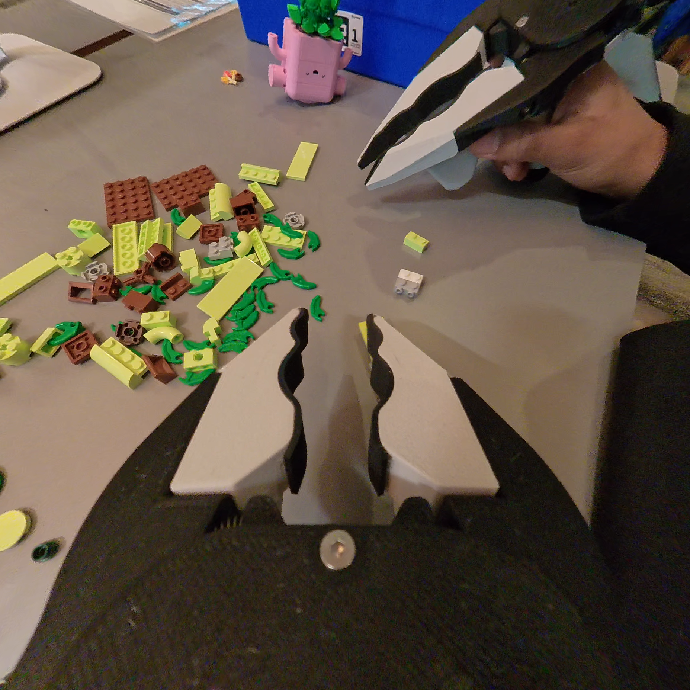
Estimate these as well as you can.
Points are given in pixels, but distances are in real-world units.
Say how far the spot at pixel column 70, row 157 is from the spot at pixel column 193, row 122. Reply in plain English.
Going straight from the spot at pixel column 70, row 157 to the spot at pixel column 193, row 122 covers 10.9 centimetres.
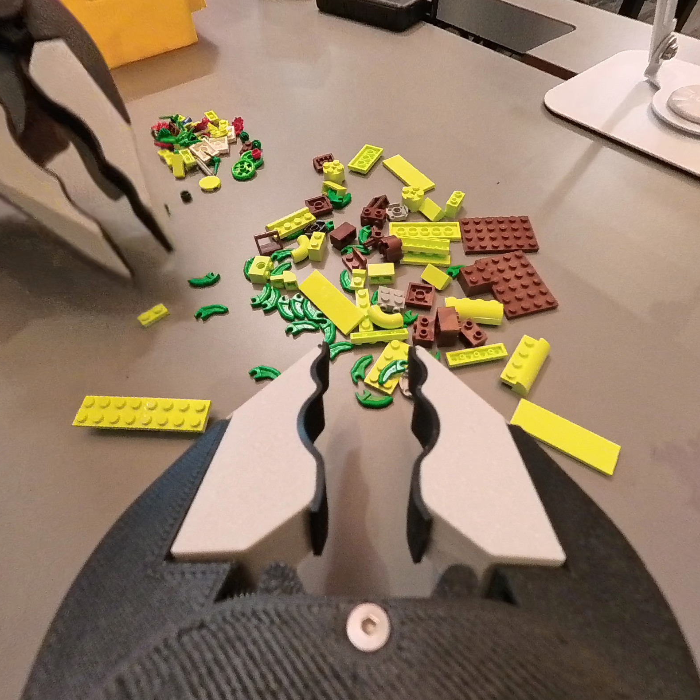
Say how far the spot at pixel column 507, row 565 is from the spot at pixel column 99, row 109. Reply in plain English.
Going straight from the spot at pixel column 507, row 565 to the spot at pixel column 99, row 109 covers 26.5 centimetres.
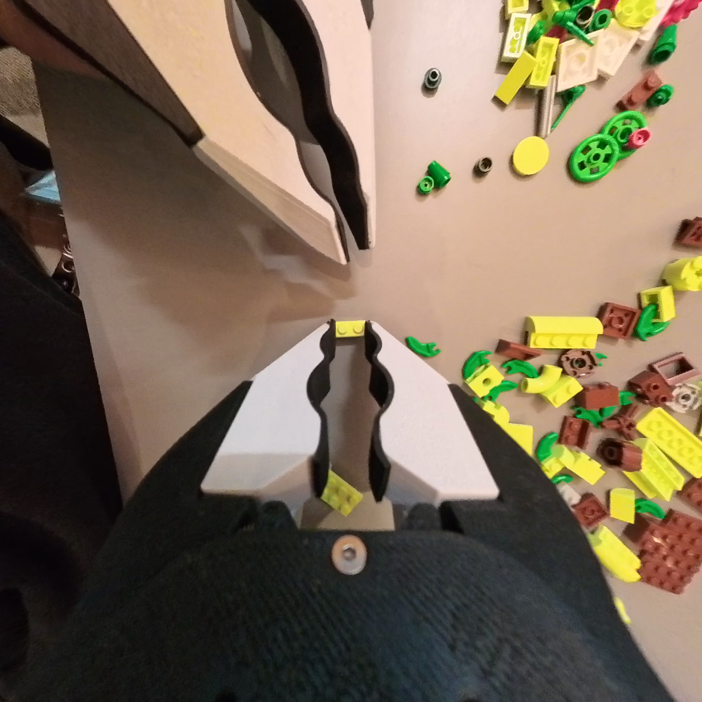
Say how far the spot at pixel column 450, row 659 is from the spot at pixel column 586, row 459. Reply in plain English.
Going straight from the spot at pixel column 450, row 659 to the spot at pixel column 586, row 459 covers 16.8 centimetres.
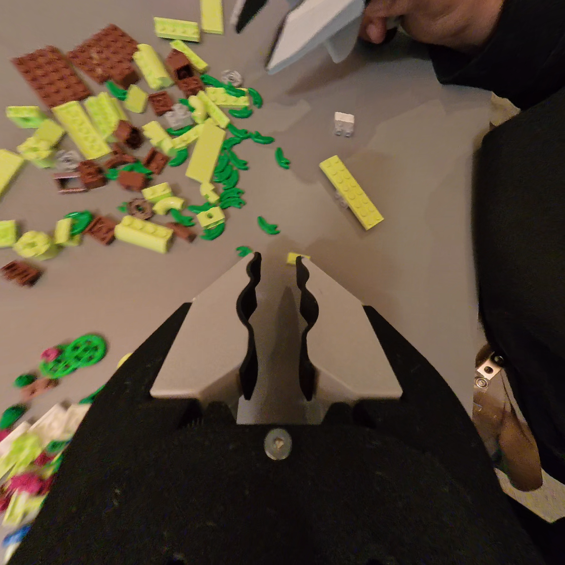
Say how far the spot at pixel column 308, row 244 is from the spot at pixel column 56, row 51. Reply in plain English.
Going straight from the spot at pixel column 308, row 244 to the spot at pixel column 56, row 51 covers 23.9 centimetres.
